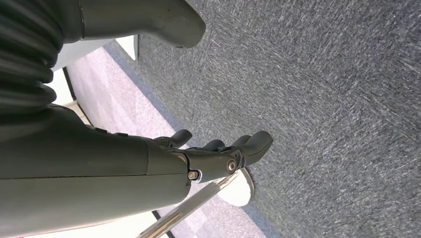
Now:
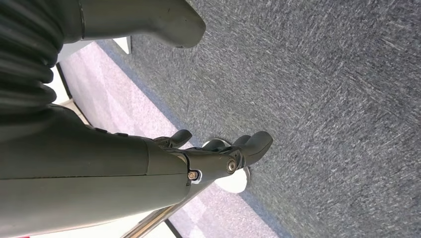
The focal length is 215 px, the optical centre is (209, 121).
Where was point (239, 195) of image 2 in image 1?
[241, 208]
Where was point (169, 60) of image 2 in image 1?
[176, 68]
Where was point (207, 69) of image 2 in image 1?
[214, 79]
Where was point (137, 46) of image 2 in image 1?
[144, 53]
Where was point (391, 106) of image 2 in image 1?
[407, 129]
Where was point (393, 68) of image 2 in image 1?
[411, 91]
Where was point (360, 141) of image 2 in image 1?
[372, 163]
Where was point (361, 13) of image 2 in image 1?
[378, 33]
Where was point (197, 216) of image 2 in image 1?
[197, 226]
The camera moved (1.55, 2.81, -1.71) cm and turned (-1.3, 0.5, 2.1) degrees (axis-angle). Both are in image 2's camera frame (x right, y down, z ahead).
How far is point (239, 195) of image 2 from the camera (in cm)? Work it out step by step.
Same point in image 1: (241, 208)
Lens distortion: small
Without the rotation = (241, 208) rotated by (1.3, -0.5, -2.1) degrees = (242, 201)
Disparity in y = 201 − 195 = 6 px, too small to triangulate
Depth ≈ 119.7 cm
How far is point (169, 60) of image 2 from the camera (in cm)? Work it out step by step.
Same point in image 1: (176, 68)
Lens distortion: small
Without the rotation = (176, 68) rotated by (1.3, -0.5, -2.1) degrees = (172, 64)
Disparity in y = 64 − 60 = 4 px, too small to triangulate
Depth ≈ 106.8 cm
